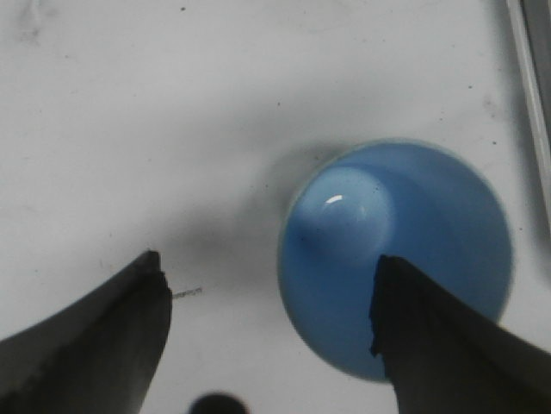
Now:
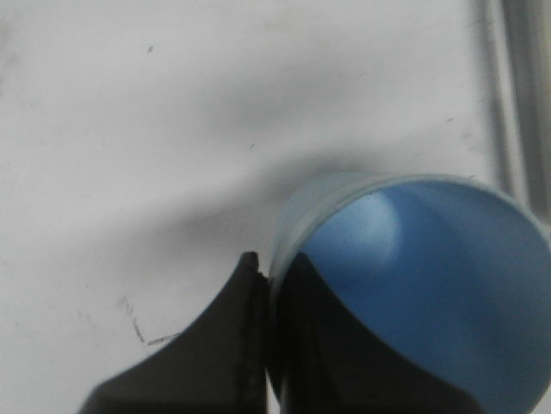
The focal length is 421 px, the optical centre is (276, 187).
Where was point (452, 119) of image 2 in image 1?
[474, 86]
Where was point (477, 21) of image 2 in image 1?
out of view
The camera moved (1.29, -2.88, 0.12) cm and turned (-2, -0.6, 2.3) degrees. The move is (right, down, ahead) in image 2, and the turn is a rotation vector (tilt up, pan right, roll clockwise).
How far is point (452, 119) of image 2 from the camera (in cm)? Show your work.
Same point in image 1: (474, 86)
Lens distortion: small
With the camera's turn undone = (474, 86) rotated by (2, 0.6, -2.3) degrees = (477, 62)
Parallax in y = 62 - 119 = -57 px
Pixels from centre = 62 - 187 = -125 px
Depth = (focal length · move down - pixels from centre · move ahead) / parallax = (421 · (-2.88) - (-125) · 0.12) / (-57) = (-1212.48 - (-15)) / (-57) = -1197.48 / (-57) = 21.0 cm
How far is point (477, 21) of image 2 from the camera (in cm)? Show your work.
Same point in image 1: out of view, so can't triangulate
Estimated depth ≈ 19.4 cm
